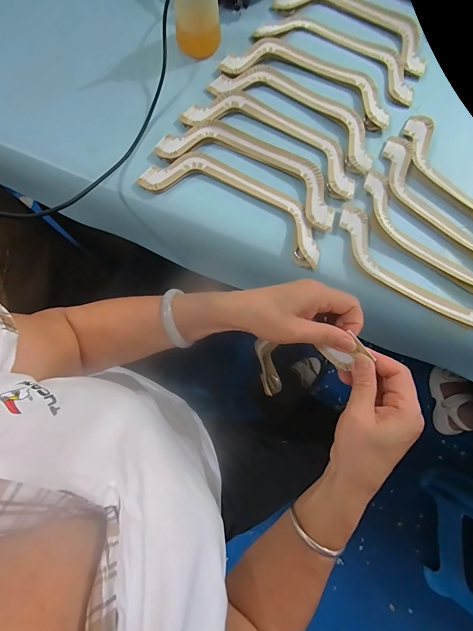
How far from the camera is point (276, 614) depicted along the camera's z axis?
0.274 meters

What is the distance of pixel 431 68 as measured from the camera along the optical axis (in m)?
0.477

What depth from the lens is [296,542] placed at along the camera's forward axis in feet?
0.972

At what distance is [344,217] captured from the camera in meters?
0.418

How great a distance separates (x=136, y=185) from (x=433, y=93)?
46.9 centimetres

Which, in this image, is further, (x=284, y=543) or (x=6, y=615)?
(x=284, y=543)

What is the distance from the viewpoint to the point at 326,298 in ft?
0.951

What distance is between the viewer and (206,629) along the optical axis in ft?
0.657

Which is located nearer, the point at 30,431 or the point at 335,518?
the point at 30,431

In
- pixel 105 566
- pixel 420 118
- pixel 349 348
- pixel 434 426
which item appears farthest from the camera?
pixel 434 426

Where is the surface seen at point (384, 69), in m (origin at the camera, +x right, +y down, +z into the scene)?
(0.227, -0.376, 0.472)

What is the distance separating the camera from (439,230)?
1.401 feet

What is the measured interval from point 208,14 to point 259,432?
78.6cm

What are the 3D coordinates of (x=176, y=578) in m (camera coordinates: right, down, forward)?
(-0.039, 0.172, 0.202)

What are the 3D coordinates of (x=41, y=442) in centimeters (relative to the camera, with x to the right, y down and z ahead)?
(-12.1, 7.8, 19.1)

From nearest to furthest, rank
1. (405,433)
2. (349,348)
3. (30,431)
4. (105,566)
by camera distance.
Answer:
(105,566) → (30,431) → (405,433) → (349,348)

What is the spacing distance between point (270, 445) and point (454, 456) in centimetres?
69.8

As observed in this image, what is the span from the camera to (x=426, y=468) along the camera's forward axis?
1034mm

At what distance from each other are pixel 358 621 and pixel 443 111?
1.289 metres

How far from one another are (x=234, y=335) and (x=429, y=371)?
0.724 meters

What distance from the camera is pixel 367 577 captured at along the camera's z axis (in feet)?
3.095

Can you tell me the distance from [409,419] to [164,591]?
0.717ft

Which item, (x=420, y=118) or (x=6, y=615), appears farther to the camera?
(x=420, y=118)
